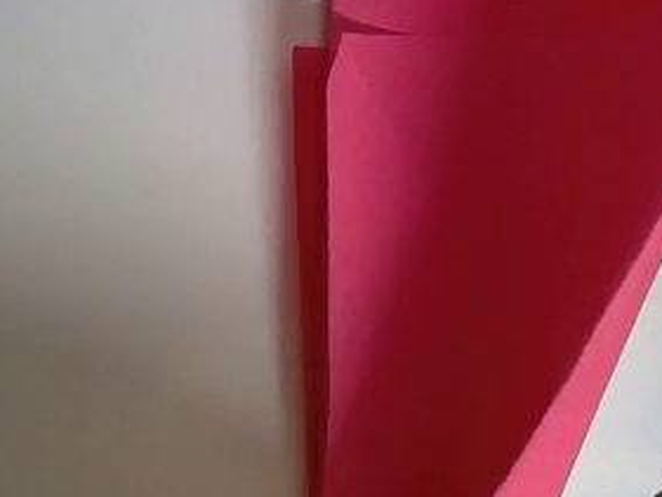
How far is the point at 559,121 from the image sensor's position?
0.299 ft

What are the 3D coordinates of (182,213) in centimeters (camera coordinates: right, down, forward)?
(-1.1, -0.3, 7.5)

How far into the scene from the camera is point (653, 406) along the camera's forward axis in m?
0.14

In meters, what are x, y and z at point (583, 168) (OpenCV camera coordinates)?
(0.025, -0.008, 0.091)

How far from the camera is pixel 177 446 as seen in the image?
76 millimetres

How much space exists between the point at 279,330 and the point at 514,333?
0.078ft

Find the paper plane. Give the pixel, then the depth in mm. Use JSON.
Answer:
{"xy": [550, 67], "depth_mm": 91}

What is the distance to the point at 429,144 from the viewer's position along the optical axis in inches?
3.53

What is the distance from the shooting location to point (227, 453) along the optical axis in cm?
8.0

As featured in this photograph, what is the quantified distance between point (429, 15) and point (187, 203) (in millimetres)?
31

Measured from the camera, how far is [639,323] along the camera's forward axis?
0.425 ft

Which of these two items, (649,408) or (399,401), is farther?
(649,408)

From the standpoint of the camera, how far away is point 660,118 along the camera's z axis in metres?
0.09

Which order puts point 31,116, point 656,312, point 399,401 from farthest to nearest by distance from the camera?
point 656,312, point 399,401, point 31,116

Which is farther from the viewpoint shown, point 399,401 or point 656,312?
point 656,312

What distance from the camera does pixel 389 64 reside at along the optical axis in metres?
0.09

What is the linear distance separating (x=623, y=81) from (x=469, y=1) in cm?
1.7
